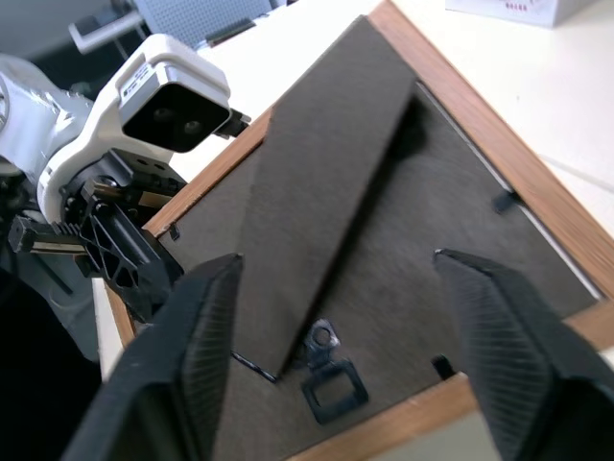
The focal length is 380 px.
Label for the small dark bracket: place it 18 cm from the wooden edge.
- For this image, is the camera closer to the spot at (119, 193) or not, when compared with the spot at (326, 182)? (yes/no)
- No.
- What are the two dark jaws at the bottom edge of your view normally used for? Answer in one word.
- Gripping
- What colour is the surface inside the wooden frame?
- The surface inside the wooden frame is dark grey.
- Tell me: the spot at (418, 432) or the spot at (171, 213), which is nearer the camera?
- The spot at (418, 432).
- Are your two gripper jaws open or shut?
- Your gripper jaws are open.
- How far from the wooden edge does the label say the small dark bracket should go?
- The label says it should go 18 cm from the wooden edge.
